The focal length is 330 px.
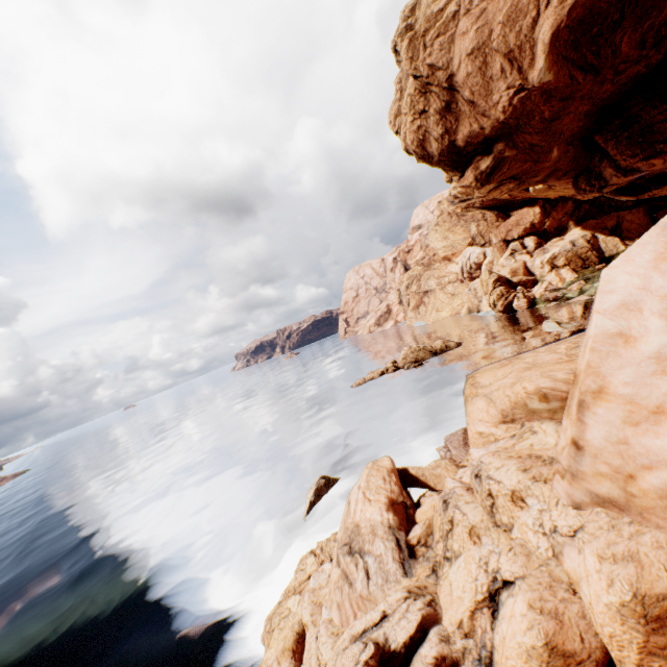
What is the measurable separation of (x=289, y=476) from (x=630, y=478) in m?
26.5

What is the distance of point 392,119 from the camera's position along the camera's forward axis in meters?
38.1

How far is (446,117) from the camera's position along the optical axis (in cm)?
3056

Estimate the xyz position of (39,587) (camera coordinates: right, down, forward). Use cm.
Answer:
(-2284, 1969, 2588)

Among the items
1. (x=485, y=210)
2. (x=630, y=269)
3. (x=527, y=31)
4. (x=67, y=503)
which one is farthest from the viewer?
(x=485, y=210)

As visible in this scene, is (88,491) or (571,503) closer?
(571,503)

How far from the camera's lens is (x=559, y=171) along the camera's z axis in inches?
1288

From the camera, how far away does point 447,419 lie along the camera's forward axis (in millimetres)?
26531

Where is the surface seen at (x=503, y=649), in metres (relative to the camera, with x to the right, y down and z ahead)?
(2.59, 4.81, 5.07)

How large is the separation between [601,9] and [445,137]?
12330 mm

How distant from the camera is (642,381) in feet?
13.8

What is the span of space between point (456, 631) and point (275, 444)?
3322cm

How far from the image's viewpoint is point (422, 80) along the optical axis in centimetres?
3058

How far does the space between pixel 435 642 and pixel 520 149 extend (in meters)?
35.0

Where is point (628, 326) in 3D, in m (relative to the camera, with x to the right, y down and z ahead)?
(3.87, -0.09, 4.36)

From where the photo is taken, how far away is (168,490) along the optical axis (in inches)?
1438

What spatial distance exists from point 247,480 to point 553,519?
29372 mm

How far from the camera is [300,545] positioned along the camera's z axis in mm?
18328

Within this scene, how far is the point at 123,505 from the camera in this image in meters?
37.3

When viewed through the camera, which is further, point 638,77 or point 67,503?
point 67,503

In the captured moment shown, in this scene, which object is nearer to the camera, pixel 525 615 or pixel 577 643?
pixel 577 643

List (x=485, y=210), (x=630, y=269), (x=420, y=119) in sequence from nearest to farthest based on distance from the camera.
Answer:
(x=630, y=269) < (x=420, y=119) < (x=485, y=210)

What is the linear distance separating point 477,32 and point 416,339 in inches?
1985
